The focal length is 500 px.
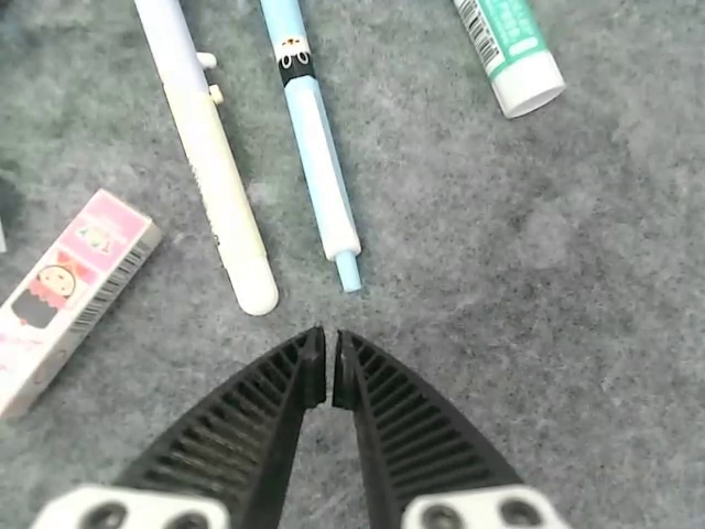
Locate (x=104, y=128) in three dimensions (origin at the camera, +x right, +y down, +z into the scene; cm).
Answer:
(-7.5, -3.9, 14.4)

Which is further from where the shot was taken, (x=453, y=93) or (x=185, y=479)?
(x=453, y=93)

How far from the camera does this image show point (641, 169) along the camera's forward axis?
0.170 meters

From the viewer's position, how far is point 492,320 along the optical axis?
0.153m

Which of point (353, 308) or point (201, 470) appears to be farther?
point (353, 308)

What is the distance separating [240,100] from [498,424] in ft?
0.409

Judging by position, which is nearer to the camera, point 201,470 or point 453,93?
point 201,470

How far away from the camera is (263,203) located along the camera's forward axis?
0.148 metres

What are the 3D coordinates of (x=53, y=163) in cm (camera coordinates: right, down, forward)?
(-8.7, -2.9, 14.0)

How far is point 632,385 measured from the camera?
6.18 inches

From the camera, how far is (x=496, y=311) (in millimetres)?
154

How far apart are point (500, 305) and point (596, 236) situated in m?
0.041

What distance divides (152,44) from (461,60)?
0.096 m

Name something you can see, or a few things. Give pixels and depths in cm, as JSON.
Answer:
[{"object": "glue stick", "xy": [508, 44], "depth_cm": 15.2}, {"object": "cream pen", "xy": [209, 165], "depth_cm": 13.8}, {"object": "pink eraser", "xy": [67, 292], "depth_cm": 12.0}, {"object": "blue pen", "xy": [313, 142], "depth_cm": 14.4}]

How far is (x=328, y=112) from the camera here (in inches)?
6.17

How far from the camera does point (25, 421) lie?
0.424 ft

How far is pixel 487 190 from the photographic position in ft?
0.526

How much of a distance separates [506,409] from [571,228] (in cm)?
6.2
